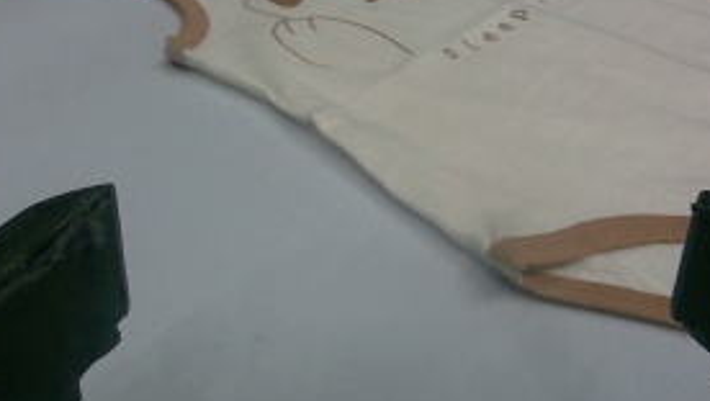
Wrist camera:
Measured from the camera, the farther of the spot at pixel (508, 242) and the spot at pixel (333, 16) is the spot at pixel (333, 16).
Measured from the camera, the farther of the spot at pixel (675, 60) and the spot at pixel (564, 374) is the spot at pixel (675, 60).
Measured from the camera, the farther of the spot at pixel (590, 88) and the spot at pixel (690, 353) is the spot at pixel (590, 88).
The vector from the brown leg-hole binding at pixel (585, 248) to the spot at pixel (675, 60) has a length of 14 centimeters.
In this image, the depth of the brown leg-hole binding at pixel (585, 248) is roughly 18 centimeters.
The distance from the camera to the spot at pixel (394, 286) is 17 centimeters.
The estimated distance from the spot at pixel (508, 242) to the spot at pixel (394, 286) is 4 centimeters.
